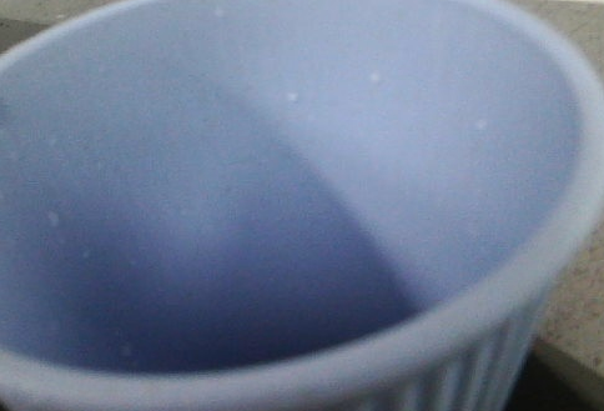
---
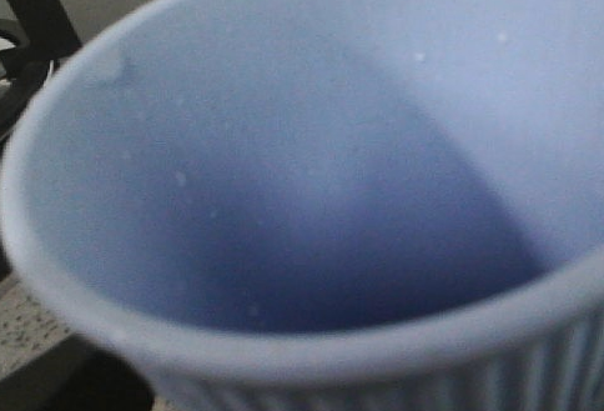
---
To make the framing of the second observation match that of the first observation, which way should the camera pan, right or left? right
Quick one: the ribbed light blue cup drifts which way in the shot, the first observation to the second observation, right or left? right
